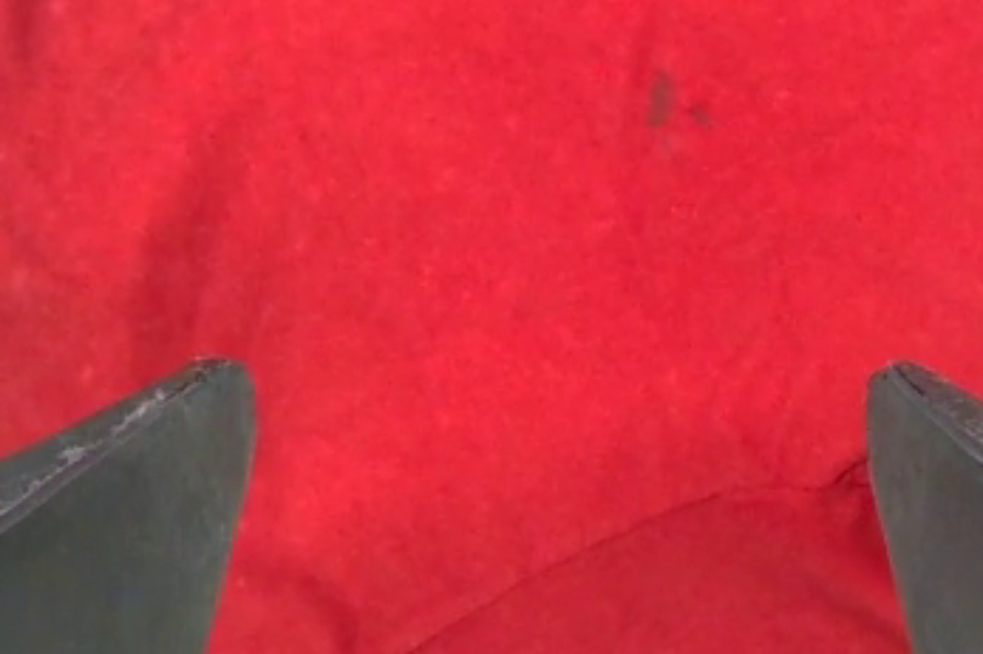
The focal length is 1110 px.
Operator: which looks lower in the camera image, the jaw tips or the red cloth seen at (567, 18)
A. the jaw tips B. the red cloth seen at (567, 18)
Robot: A
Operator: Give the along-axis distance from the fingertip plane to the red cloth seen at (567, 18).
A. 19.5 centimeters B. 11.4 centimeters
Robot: A
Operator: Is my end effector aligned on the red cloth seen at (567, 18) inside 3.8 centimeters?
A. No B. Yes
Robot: A
